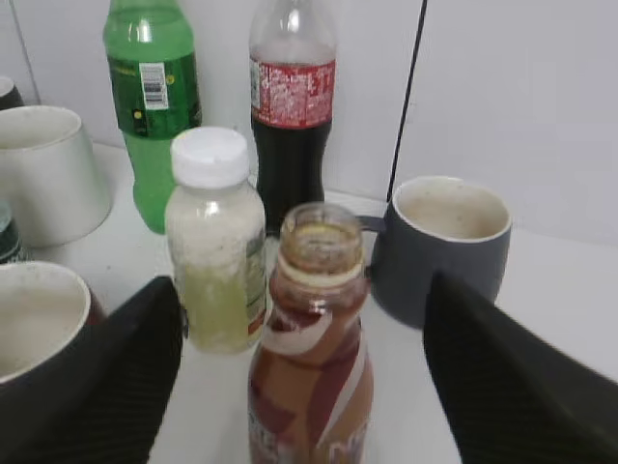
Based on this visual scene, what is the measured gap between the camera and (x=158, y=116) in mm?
337

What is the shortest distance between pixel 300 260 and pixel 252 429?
94mm

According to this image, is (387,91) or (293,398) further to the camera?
(387,91)

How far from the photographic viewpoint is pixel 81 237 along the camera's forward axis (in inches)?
15.55

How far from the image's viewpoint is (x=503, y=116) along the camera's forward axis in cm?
38.2

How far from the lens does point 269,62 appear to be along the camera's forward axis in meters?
0.31

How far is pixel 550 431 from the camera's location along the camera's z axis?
0.07 m

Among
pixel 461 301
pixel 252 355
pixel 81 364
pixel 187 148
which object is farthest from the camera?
pixel 252 355

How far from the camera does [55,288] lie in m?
0.25

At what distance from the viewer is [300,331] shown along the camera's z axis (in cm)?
17.0

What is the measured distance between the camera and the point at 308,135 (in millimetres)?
337

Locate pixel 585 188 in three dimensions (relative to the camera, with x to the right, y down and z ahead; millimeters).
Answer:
(227, -21, 395)

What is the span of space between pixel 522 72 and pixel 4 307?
37.1 cm

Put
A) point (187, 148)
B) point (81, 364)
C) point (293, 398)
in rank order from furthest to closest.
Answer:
point (187, 148) → point (293, 398) → point (81, 364)

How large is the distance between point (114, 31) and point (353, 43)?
0.585 ft

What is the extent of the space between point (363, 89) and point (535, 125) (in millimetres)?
140

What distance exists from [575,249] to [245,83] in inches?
12.71

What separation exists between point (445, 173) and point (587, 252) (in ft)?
0.45

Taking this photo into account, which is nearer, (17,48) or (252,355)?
(252,355)

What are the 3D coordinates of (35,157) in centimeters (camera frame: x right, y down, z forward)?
(-19.6, -4.1, 33.9)

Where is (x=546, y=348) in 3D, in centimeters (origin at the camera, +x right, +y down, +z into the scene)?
(4.0, 2.3, 8.2)

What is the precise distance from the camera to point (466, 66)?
1.207 ft

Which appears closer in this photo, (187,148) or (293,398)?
(293,398)
